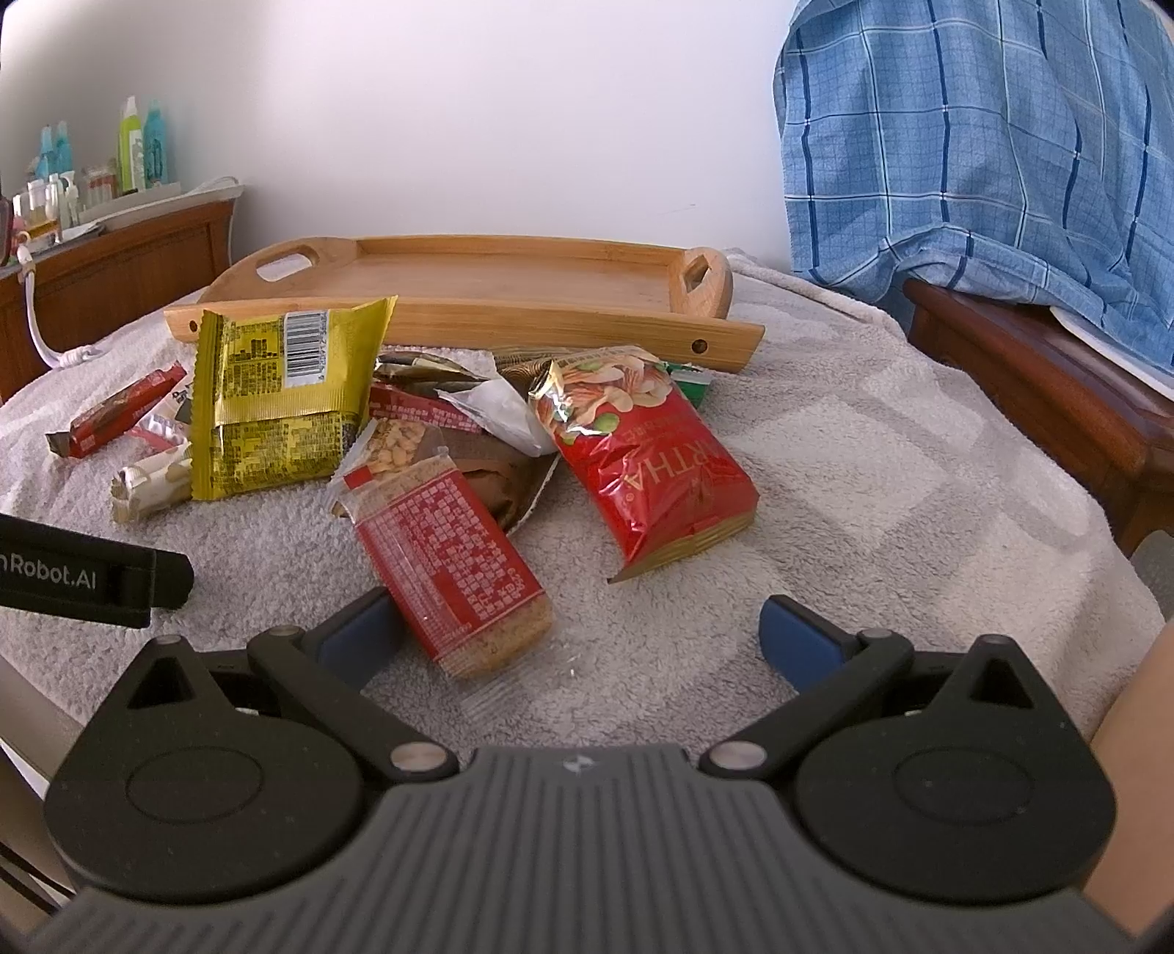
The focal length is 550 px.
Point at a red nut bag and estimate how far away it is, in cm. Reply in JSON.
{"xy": [650, 470], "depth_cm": 15.2}
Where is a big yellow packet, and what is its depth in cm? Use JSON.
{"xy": [283, 397], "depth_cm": 17.9}
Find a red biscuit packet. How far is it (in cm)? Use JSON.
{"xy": [452, 566], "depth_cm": 14.3}
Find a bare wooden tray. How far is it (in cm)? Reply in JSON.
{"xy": [514, 283], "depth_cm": 38.2}
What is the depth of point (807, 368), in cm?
29.1
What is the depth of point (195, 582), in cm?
14.8
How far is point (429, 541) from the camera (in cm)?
14.6
